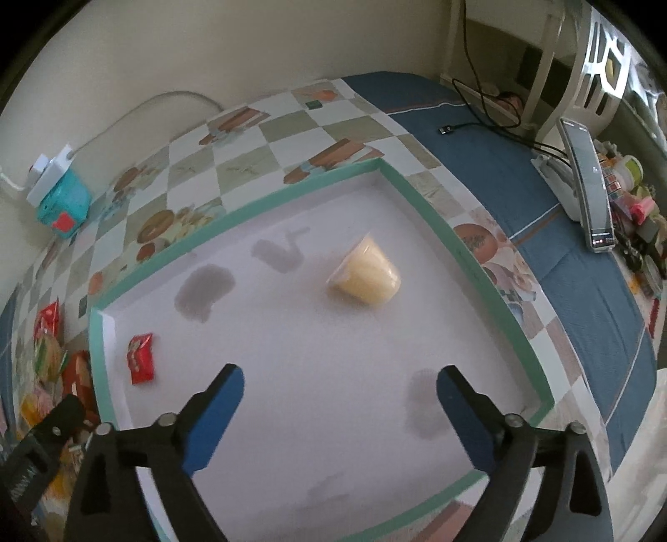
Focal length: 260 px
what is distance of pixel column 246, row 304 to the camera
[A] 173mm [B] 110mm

[A] 173mm

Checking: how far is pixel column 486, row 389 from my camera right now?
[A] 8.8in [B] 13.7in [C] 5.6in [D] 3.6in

[C] 5.6in

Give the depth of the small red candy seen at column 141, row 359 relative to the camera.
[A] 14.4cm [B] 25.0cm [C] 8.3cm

[A] 14.4cm

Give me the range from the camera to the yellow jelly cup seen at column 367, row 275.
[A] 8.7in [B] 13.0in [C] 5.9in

[C] 5.9in

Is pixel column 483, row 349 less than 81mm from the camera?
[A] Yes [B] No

[B] No

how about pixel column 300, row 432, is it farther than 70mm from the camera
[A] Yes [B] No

[A] Yes

